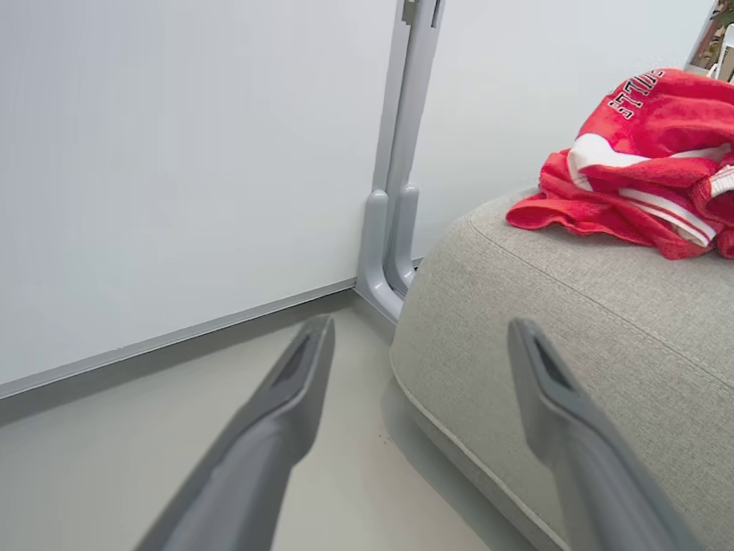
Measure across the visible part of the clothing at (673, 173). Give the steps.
Physical size ~ 16.1 cm
Opposite edges: (658, 251), (694, 73)
Apparent size = sqrt((694 - 658)**2 + (251 - 73)**2) = 182 px
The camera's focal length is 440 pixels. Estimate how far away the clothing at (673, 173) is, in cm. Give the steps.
Distance = focal length * physical size / apparent size = 440 * 16.1 / 182 = 38.9 cm
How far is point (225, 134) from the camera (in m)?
0.485
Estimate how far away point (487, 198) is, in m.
0.901
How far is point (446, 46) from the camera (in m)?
0.624
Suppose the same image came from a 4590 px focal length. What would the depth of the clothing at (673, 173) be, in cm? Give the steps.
Distance = focal length * physical size / apparent size = 4590 * 16.1 / 182 = 406.0 cm
